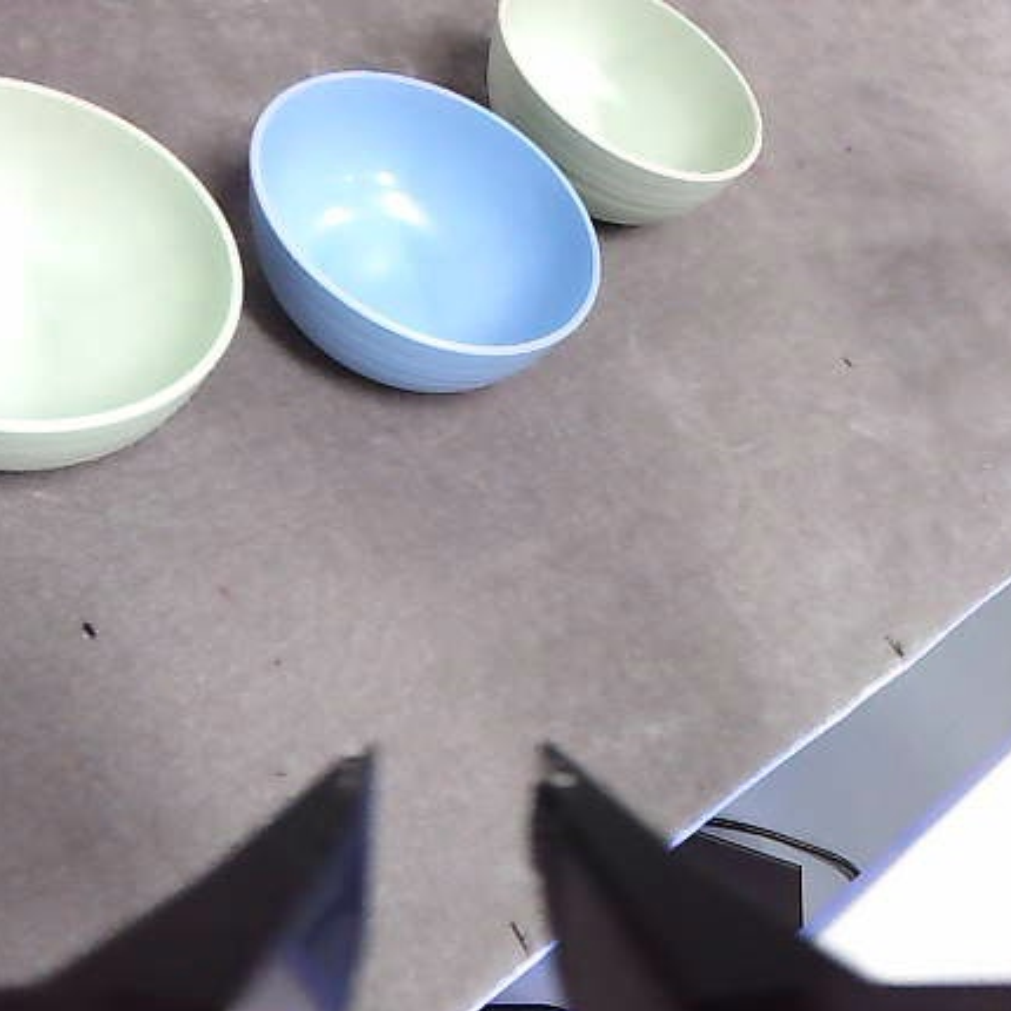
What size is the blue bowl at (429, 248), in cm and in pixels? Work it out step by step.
Actual span ≈ 13.4 cm
Edge pixels: (278, 98), (537, 357)
Span in the image = √((537 − 278)² + (357 − 98)²) = 366 px
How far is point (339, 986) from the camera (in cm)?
11.3
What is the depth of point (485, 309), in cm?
43.3
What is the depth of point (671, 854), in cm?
10.1
